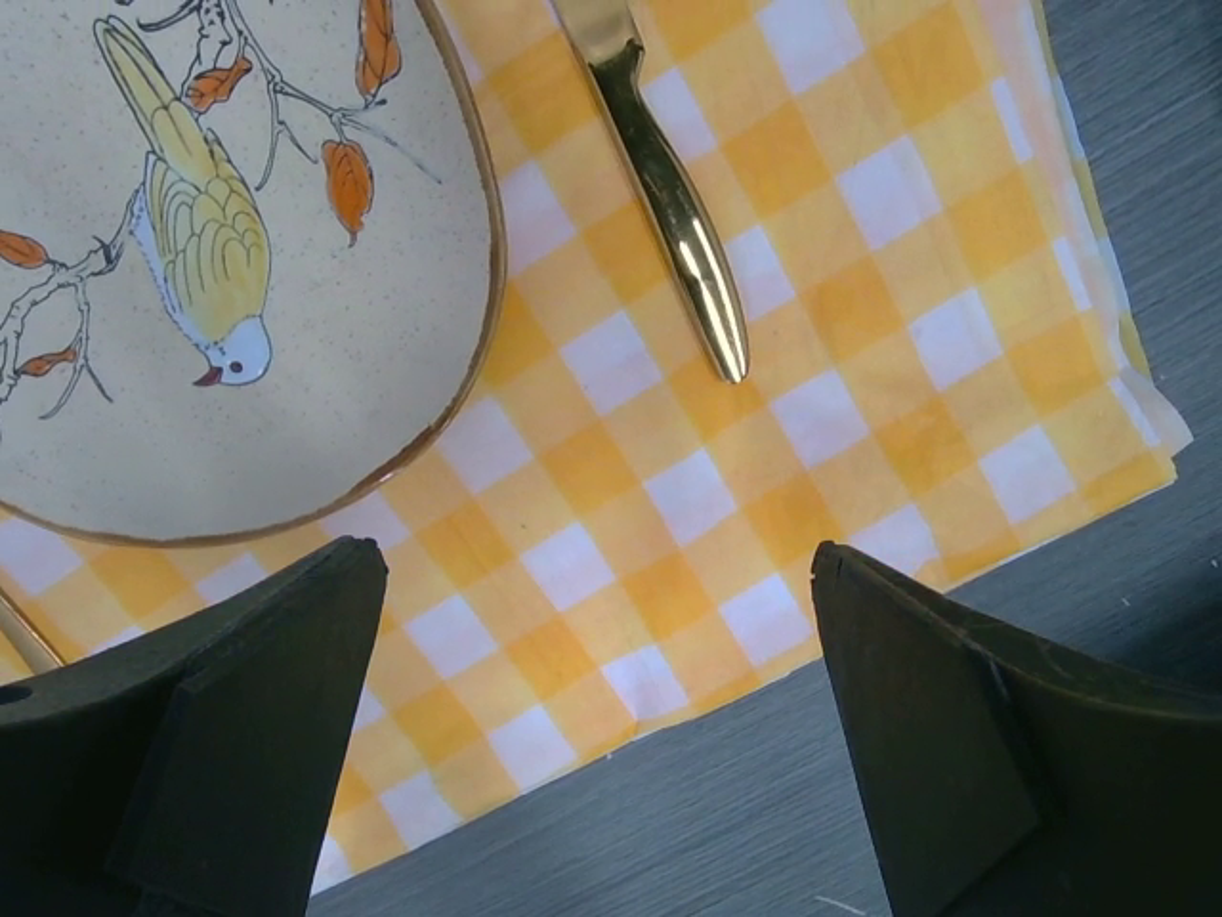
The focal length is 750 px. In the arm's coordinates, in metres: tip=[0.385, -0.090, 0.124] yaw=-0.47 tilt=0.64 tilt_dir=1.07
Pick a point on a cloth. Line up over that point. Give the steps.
Cloth: pixel (600, 543)
Spot straight below the gripper: (592, 445)
Gap right in the image ≈ 0.003 m
Gap up in the image ≈ -0.034 m
Image right, in the arm's axes = (cos(yaw), sin(yaw)) = (cos(-0.47), sin(-0.47)) = (0.892, -0.453)
Image up, in the arm's axes = (-sin(yaw), cos(yaw)) = (0.453, 0.892)
Move = gap right · image right + gap up · image up = 0.003 · (0.892, -0.453) + (-0.034) · (0.453, 0.892) = (-0.013, -0.032) m
Goal = tip + move = (0.385, -0.090) + (-0.013, -0.032) = (0.372, -0.122) m
Length of the move = √((-0.013)² + (-0.032)²) = 0.035 m
Lined up before moving (within 0.02 m)? 0.035 ≥ 0.02, so no
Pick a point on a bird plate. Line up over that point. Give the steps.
Bird plate: pixel (252, 253)
Spot straight below the gripper: (592, 445)
Gap right in the image ≈ -0.101 m
Gap up in the image ≈ 0.061 m
Image right, in the arm's axes = (cos(yaw), sin(yaw)) = (cos(-0.47), sin(-0.47)) = (0.892, -0.453)
Image up, in the arm's axes = (-sin(yaw), cos(yaw)) = (0.453, 0.892)
Move = gap right · image right + gap up · image up = -0.101 · (0.892, -0.453) + 0.061 · (0.453, 0.892) = (-0.062, 0.100) m
Goal = tip + move = (0.385, -0.090) + (-0.062, 0.100) = (0.323, 0.010) m
Length of the move = √((-0.062)² + 0.100²) = 0.118 m
Lined up before moving (within 0.02 m)? 0.118 ≥ 0.02, so no
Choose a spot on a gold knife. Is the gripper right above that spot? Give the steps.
Gold knife: pixel (697, 239)
Spot straight below the gripper: (592, 445)
Gap right in the image ≈ 0.033 m
Gap up in the image ≈ 0.065 m
Image right, in the arm's axes = (cos(yaw), sin(yaw)) = (cos(-0.47), sin(-0.47)) = (0.892, -0.453)
Image up, in the arm's axes = (-sin(yaw), cos(yaw)) = (0.453, 0.892)
Move = gap right · image right + gap up · image up = 0.033 · (0.892, -0.453) + 0.065 · (0.453, 0.892) = (0.059, 0.043) m
Goal = tip + move = (0.385, -0.090) + (0.059, 0.043) = (0.444, -0.047) m
Length of the move = √(0.059² + 0.043²) = 0.073 m
Lined up (within 0.02 m)? 0.073 ≥ 0.02, so no
